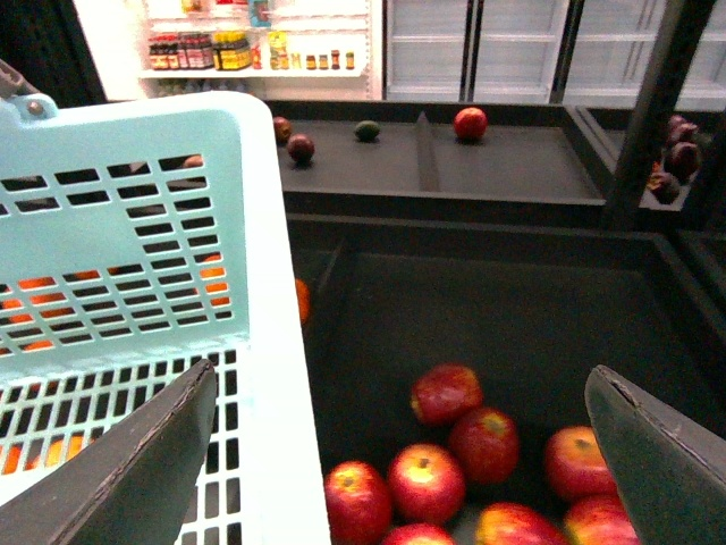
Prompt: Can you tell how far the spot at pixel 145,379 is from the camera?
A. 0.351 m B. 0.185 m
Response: A

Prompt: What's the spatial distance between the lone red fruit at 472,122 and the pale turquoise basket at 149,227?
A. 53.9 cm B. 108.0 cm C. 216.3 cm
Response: B

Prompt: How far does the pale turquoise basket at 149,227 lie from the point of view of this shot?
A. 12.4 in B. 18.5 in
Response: A

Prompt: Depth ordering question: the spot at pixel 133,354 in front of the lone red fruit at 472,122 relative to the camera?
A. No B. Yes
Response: B

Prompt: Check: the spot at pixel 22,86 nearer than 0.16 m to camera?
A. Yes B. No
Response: B

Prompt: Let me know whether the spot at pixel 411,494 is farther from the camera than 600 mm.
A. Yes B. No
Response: B

